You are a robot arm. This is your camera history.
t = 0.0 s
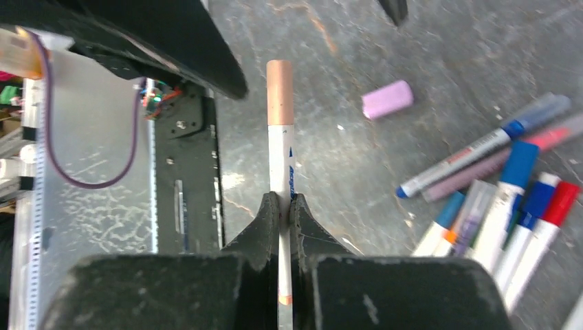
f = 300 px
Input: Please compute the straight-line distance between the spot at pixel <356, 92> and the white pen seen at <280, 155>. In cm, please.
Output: 18.0 centimeters
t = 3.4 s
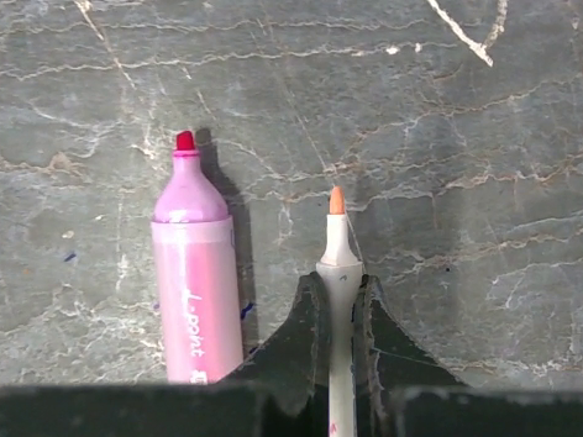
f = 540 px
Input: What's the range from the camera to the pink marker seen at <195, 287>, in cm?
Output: 15.7 centimeters
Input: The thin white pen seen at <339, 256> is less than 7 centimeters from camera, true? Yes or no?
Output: no
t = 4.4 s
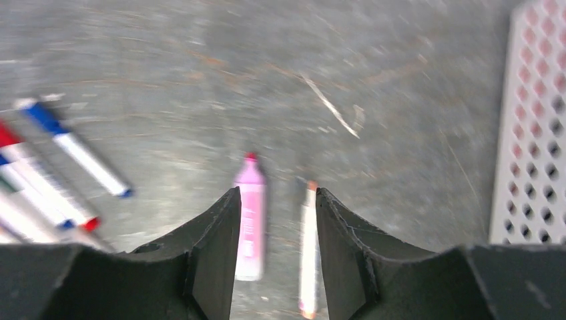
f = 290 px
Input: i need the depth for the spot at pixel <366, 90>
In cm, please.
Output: 24.1 centimeters
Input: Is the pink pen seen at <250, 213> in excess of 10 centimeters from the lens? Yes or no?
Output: yes
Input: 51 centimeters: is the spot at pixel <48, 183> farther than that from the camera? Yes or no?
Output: no
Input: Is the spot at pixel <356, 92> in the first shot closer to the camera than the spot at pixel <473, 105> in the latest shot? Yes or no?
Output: no
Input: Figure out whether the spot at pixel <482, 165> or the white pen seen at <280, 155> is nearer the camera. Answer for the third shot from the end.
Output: the white pen seen at <280, 155>
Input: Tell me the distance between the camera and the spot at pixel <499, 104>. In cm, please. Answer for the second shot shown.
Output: 14.6 centimeters
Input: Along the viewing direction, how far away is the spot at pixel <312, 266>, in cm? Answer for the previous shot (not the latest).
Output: 16.4 centimeters
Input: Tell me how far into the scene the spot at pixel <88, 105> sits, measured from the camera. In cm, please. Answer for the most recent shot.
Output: 23.8 centimeters
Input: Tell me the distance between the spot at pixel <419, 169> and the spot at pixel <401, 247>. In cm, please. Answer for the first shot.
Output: 7.0 centimeters
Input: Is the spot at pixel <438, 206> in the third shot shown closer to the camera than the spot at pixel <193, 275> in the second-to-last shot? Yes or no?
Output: no
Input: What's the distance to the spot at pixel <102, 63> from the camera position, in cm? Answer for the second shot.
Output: 16.3 centimeters
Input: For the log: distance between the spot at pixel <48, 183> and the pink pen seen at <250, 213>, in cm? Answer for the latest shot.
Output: 16.4 centimeters
